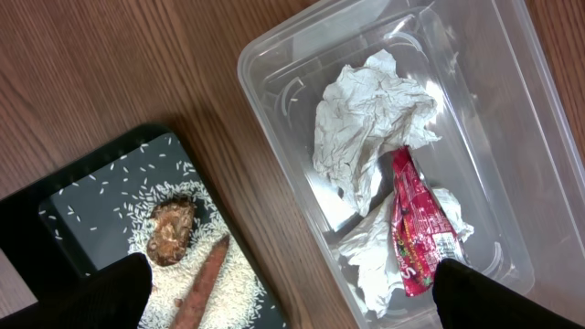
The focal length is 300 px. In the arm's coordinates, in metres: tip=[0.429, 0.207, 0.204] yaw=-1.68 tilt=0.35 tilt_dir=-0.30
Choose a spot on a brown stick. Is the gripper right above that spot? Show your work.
Brown stick: at (192, 311)
Spot straight below the gripper: (278, 174)
Gap right in the picture ≈ -0.084 m
Gap up in the picture ≈ -0.130 m
Picture right, in the arm's axes = (cos(yaw), sin(yaw)) = (cos(-1.68), sin(-1.68)) = (-0.109, -0.994)
Picture up, in the arm's axes = (-sin(yaw), cos(yaw)) = (0.994, -0.109)
Move = gap right · picture right + gap up · picture up = -0.084 · (-0.109, -0.994) + (-0.130) · (0.994, -0.109) = (-0.120, 0.098) m
Goal = tip + move = (0.429, 0.207) + (-0.120, 0.098) = (0.309, 0.305) m
Distance to move = √((-0.120)² + 0.098²) = 0.155 m
Lined up (within 0.02 m)? 0.155 ≥ 0.02, so no
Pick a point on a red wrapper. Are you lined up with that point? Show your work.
Red wrapper: at (423, 233)
Spot straight below the gripper: (278, 174)
Gap right in the picture ≈ 0.132 m
Gap up in the picture ≈ -0.048 m
Picture right, in the arm's axes = (cos(yaw), sin(yaw)) = (cos(-1.68), sin(-1.68)) = (-0.109, -0.994)
Picture up, in the arm's axes = (-sin(yaw), cos(yaw)) = (0.994, -0.109)
Move = gap right · picture right + gap up · picture up = 0.132 · (-0.109, -0.994) + (-0.048) · (0.994, -0.109) = (-0.062, -0.126) m
Goal = tip + move = (0.429, 0.207) + (-0.062, -0.126) = (0.367, 0.081) m
Distance to move = √((-0.062)² + (-0.126)²) = 0.140 m
Lined up (within 0.02 m)? 0.140 ≥ 0.02, so no
